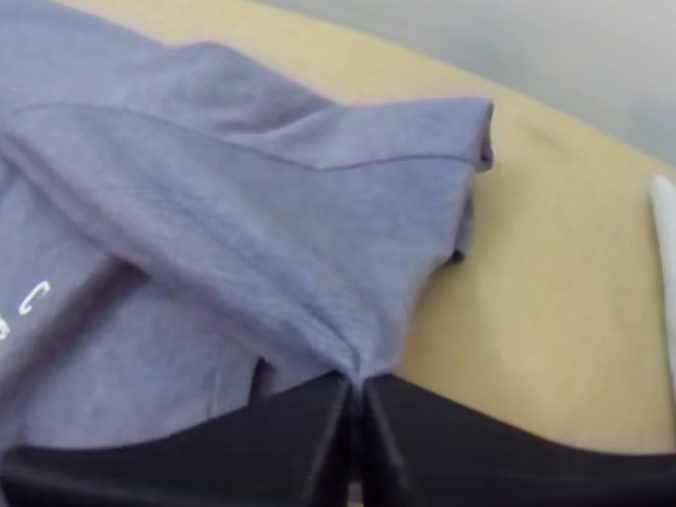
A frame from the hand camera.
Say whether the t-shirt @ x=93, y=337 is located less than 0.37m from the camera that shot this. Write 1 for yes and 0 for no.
1
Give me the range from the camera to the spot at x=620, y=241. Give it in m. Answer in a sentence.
In this image, the depth of the spot at x=620, y=241 is roughly 0.258m.
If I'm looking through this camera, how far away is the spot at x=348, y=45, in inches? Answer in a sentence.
The distance between the lens and the spot at x=348, y=45 is 12.5in.
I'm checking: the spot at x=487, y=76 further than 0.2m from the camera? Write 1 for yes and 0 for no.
1
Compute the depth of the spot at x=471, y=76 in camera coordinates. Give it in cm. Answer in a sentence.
Seen from the camera, the spot at x=471, y=76 lies at a depth of 32.3cm.
